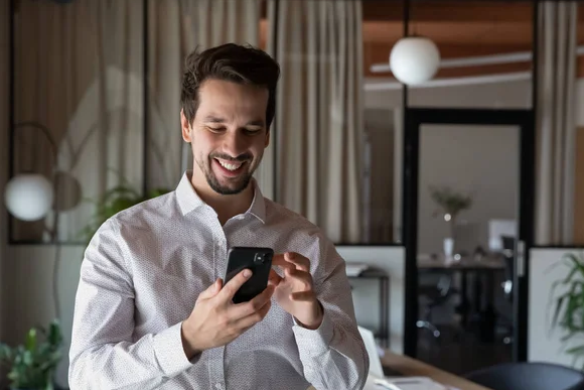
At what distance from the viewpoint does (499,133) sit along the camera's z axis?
21.0 ft

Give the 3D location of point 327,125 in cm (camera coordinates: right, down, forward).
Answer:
(27, -52, 627)

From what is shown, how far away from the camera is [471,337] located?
22.6 feet

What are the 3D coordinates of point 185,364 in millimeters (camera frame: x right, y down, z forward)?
(-180, 286, 1411)

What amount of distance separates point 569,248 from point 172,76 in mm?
3269

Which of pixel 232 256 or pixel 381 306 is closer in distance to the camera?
pixel 232 256

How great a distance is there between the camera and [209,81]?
1585 millimetres

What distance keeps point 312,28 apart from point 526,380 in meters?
3.33

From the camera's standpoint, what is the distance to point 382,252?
20.6 ft

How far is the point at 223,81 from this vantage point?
5.18ft

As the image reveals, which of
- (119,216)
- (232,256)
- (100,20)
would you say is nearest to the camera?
(232,256)

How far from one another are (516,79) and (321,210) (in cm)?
180

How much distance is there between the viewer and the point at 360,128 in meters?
6.29

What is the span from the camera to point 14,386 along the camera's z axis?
17.5 ft

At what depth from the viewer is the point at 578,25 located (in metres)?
6.41

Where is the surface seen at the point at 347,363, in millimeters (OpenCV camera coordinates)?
(106, 318, 1574)

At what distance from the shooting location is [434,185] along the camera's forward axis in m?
6.46

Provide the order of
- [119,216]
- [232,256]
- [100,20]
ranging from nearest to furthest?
[232,256] < [119,216] < [100,20]

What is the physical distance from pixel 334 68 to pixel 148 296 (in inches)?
192

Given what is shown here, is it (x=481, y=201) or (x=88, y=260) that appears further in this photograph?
(x=481, y=201)

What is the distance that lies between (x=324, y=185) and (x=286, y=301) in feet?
15.7

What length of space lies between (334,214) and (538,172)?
160 centimetres
